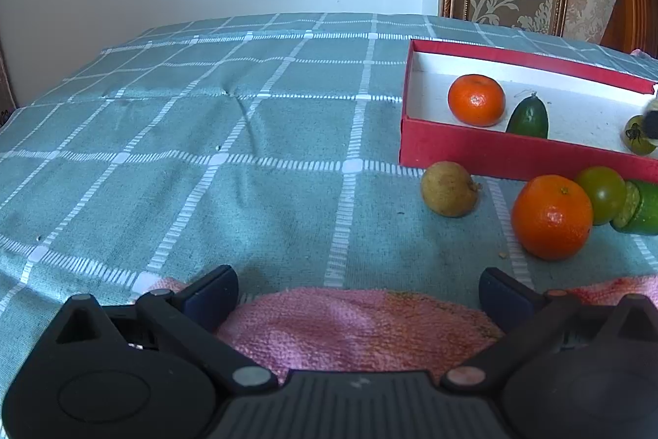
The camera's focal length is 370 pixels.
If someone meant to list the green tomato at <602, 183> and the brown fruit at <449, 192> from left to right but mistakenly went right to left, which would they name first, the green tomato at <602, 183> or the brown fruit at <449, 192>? The green tomato
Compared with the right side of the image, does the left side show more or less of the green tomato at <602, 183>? Less
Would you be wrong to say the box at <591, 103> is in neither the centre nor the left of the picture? No
